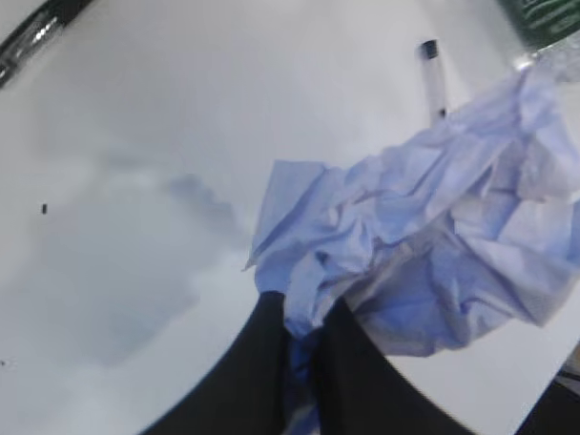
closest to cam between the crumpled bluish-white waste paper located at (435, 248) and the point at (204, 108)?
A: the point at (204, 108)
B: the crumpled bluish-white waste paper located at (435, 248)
B
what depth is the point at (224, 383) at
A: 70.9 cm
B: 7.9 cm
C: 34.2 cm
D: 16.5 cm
B
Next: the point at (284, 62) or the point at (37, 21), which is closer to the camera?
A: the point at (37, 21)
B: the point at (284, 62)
A
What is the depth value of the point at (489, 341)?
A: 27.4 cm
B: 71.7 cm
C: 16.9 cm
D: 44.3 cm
A
